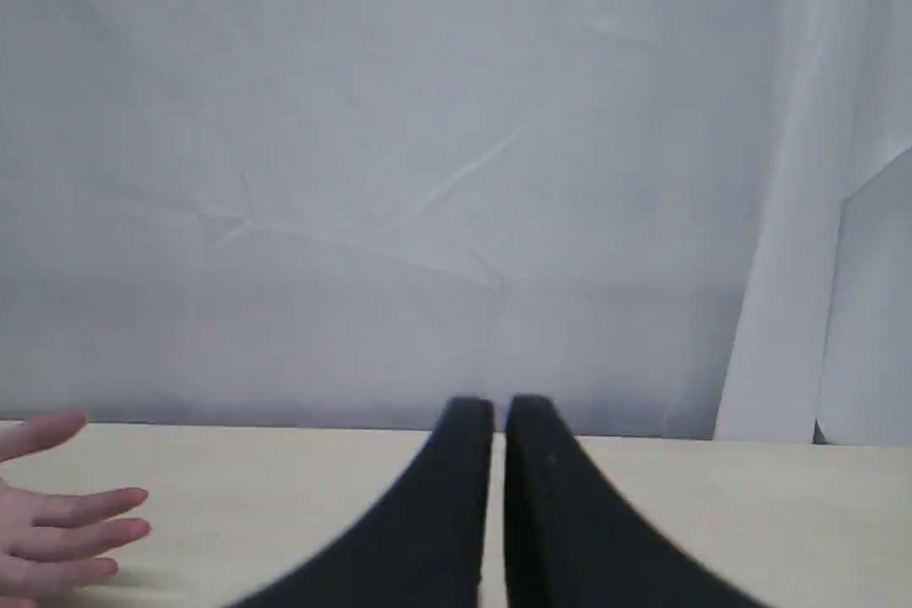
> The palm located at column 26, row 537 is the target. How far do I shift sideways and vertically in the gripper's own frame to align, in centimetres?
26 centimetres to the left, then 22 centimetres down
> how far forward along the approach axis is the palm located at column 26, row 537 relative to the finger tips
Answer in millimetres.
235 millimetres
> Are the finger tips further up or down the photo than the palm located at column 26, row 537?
up
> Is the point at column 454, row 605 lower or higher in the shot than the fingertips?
lower
